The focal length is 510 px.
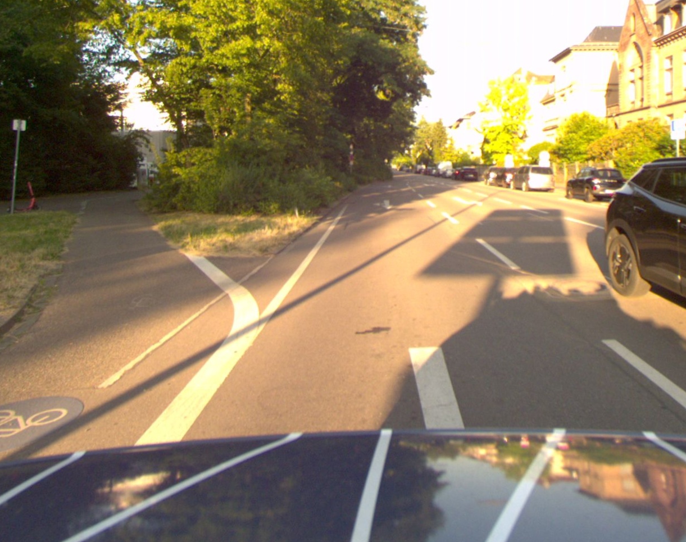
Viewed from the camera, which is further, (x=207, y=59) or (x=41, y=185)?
(x=41, y=185)

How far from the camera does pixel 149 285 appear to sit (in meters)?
7.83

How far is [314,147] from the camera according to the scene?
25.4 m

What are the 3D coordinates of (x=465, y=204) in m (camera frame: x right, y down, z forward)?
(5.01, -2.68, 20.26)

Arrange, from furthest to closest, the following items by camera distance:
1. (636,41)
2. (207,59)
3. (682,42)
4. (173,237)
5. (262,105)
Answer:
(636,41) > (682,42) > (262,105) > (207,59) > (173,237)

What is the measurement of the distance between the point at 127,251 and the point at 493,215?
1020 cm

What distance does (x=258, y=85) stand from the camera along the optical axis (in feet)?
60.1

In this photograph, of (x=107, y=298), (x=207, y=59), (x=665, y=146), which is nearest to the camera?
(x=107, y=298)

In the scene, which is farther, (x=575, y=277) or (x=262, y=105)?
(x=262, y=105)

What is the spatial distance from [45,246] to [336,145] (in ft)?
68.9

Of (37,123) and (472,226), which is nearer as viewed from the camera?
(472,226)

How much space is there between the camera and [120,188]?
32.6 meters

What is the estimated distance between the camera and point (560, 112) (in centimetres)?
5344

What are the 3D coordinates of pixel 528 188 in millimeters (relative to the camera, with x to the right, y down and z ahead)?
(11042, -4857, 29143)

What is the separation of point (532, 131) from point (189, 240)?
65166 mm

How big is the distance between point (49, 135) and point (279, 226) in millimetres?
18852

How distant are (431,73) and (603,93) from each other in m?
31.0

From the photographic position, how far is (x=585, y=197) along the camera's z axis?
20.4 m

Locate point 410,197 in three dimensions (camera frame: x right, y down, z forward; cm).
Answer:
(352, -377, 2576)

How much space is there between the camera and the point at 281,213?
15.1 metres

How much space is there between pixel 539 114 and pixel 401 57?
46.6 meters

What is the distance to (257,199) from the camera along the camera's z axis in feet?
49.8

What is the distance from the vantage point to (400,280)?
24.8 ft
